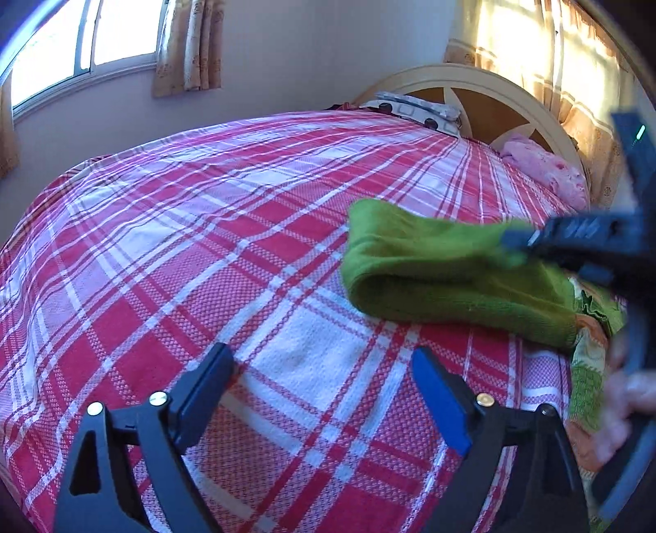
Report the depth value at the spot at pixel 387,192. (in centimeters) 27.6
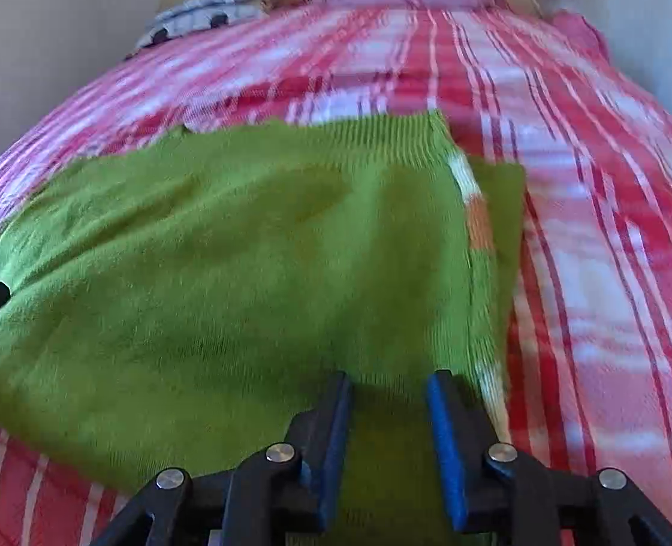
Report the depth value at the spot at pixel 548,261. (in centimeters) 16.2
